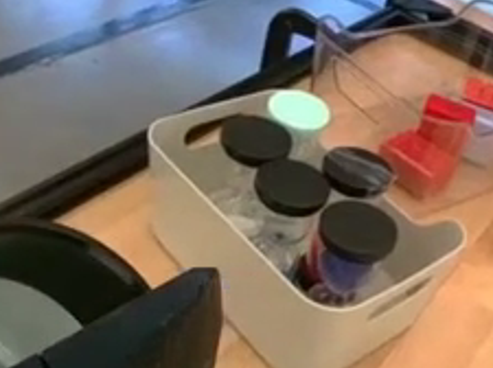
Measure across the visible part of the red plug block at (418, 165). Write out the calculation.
Real size ≈ 6.6 cm
Edges: (382, 144), (448, 183)
Size in pixels = √((448 - 382)² + (183 - 144)²) = 77 px
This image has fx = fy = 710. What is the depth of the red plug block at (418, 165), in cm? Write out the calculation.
Distance from the camera = focal length · real size / size in pixels = 710 · 6.6 / 77 = 60.9 cm
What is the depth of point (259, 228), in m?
0.412
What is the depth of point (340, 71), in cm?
74.1
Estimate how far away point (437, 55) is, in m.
0.847
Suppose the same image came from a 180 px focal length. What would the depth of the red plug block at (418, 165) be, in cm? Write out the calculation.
Distance from the camera = focal length · real size / size in pixels = 180 · 6.6 / 77 = 15.4 cm
